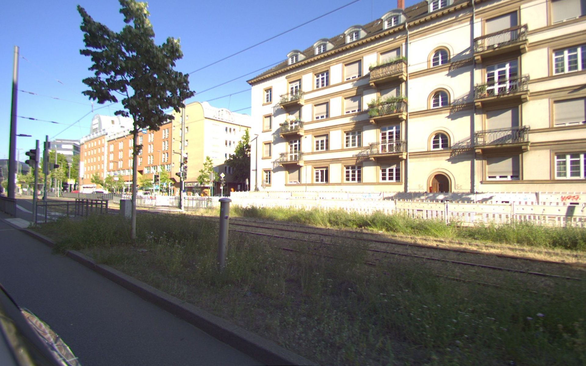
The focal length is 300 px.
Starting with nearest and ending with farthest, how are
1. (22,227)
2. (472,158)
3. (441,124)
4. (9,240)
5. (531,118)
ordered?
(9,240) < (22,227) < (531,118) < (472,158) < (441,124)

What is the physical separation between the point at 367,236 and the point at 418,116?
55.0 feet

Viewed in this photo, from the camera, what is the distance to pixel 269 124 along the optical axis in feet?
118

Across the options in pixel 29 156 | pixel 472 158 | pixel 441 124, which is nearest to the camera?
pixel 29 156

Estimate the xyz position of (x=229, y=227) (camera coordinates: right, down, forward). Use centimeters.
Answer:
(-265, 201, 1380)

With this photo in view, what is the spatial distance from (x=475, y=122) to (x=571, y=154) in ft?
18.3

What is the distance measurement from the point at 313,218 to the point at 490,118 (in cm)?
1580

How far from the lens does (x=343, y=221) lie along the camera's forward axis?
42.5ft

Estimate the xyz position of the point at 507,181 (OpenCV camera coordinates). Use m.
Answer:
(14.69, -0.04, 20.40)

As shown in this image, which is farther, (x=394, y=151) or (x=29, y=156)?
(x=394, y=151)

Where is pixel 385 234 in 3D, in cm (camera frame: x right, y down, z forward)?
(371, 196, 1165)

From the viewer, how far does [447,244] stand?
927cm

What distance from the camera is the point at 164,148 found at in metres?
72.1

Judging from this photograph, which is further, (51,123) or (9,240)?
(51,123)

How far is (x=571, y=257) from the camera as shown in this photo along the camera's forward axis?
746 centimetres

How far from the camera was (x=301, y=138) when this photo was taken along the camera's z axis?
32.5 metres

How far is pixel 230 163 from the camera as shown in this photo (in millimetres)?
59557

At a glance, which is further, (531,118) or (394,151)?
(394,151)

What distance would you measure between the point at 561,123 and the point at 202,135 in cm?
5384

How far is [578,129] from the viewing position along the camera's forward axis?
1798 centimetres

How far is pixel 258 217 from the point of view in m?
17.6

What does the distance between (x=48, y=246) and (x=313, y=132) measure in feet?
85.1

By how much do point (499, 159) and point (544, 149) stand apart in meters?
2.40
